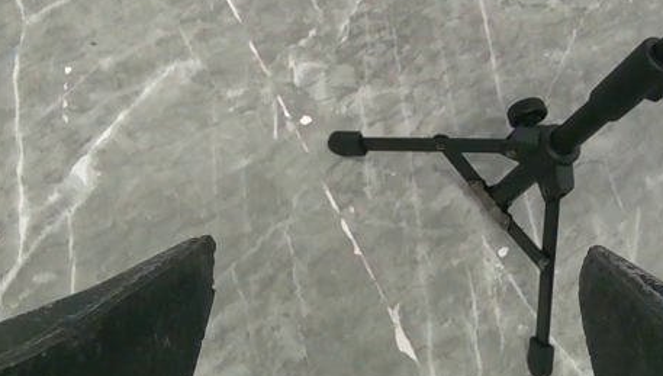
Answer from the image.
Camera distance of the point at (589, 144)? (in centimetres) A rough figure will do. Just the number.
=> 43
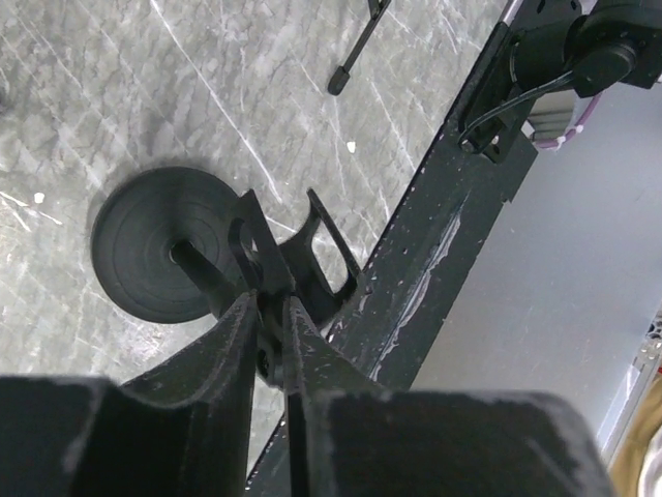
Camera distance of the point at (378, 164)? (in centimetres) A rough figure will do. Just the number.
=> 41
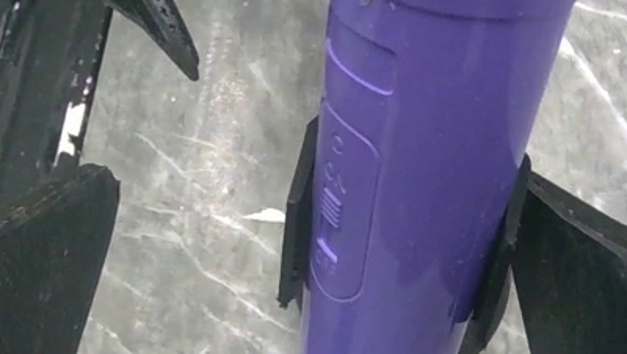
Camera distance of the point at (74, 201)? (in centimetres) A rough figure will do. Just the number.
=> 13
